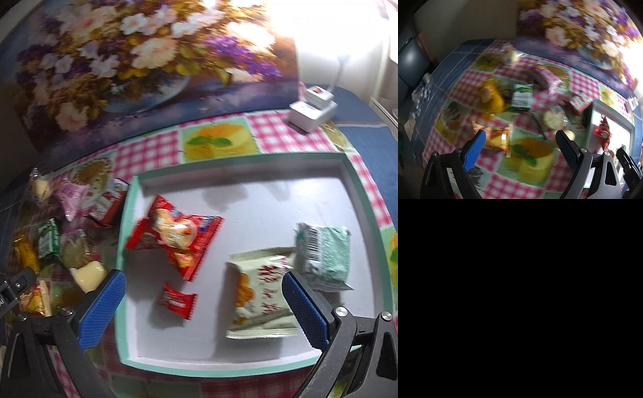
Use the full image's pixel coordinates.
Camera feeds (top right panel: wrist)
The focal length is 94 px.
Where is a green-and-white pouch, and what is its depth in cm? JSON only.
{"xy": [522, 96], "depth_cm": 21.5}
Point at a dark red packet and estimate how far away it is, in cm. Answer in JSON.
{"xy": [579, 102], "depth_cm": 20.4}
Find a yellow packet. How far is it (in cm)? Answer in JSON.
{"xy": [492, 95], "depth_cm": 19.5}
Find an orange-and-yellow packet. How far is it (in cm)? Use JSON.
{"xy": [499, 141], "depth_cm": 16.6}
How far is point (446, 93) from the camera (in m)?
0.263
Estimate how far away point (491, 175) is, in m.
0.159
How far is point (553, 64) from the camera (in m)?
0.298
